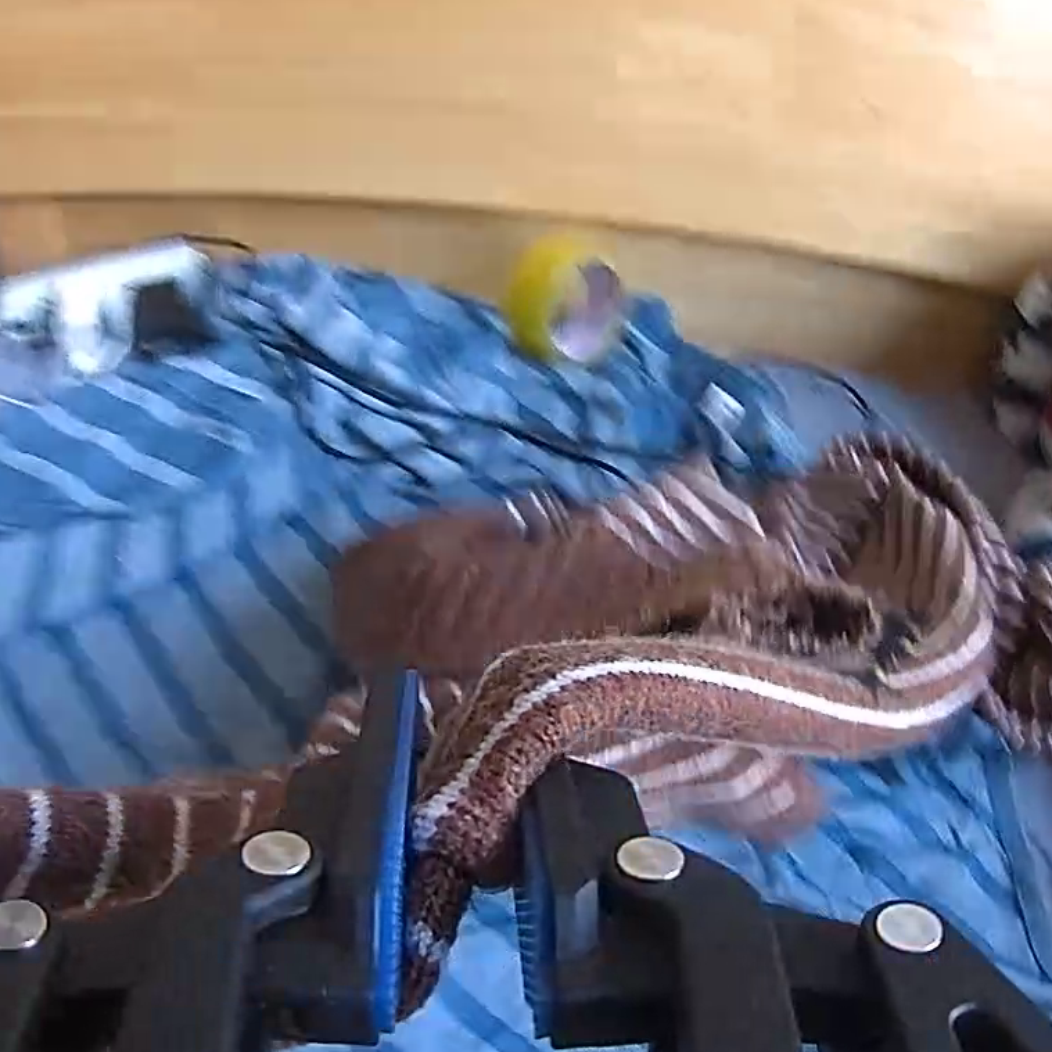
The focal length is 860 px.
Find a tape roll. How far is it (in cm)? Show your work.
Position in the image: (566, 297)
Edge pixels: (564, 236), (564, 361)
Size in pixels = 361 - 236 = 125 px
Physical size ≈ 9.3 cm
Depth = focal length * physical size / size in pixels = 860 * 9.3 / 125 = 64.0 cm
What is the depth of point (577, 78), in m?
0.570
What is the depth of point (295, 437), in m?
0.537
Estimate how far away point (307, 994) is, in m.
0.062
